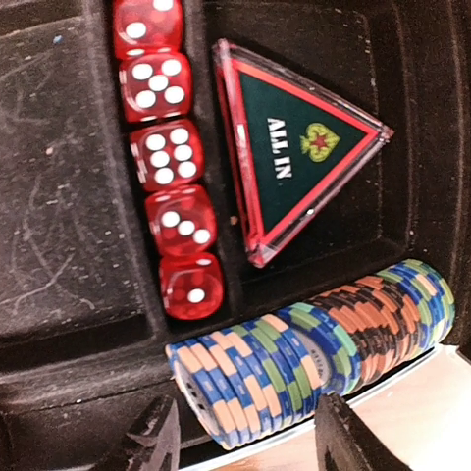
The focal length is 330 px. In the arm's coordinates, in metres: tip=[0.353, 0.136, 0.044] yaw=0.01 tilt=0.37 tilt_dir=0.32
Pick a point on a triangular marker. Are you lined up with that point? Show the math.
Triangular marker: at (300, 147)
Where the gripper would land: (217, 359)
Offset right in the picture ≈ 0.027 m
Offset up in the picture ≈ 0.076 m
Picture right, in the arm's axes = (cos(yaw), sin(yaw)) = (cos(0.01), sin(0.01)) = (1.000, 0.010)
Picture up, in the arm's axes = (-sin(yaw), cos(yaw)) = (-0.010, 1.000)
Move = offset right · picture right + offset up · picture up = 0.027 · (1.000, 0.010) + 0.076 · (-0.010, 1.000) = (0.026, 0.076) m
Target = tip + move = (0.353, 0.136) + (0.026, 0.076) = (0.379, 0.212) m
Distance to move = √(0.026² + 0.076²) = 0.080 m
Lined up (within 0.02 m)? 0.080 ≥ 0.02, so no
